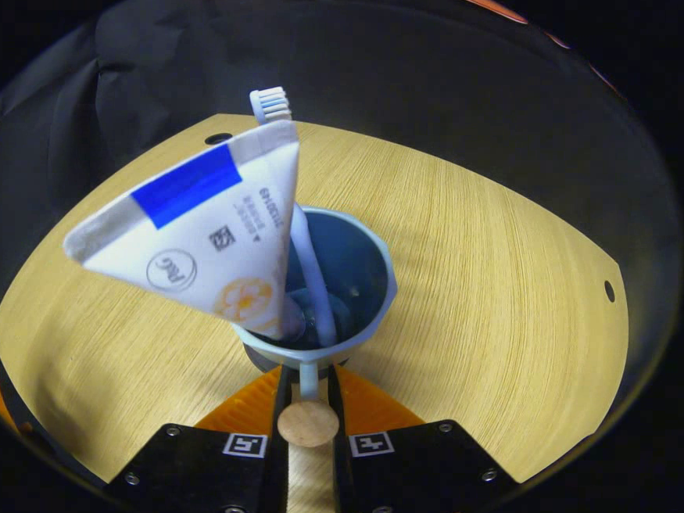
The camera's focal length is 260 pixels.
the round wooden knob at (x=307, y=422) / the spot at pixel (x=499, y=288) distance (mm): 257
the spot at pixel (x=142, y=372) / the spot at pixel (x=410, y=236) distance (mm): 303
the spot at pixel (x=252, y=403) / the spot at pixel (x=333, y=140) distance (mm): 431
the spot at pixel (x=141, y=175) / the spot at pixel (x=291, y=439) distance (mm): 445
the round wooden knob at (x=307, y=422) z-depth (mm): 74
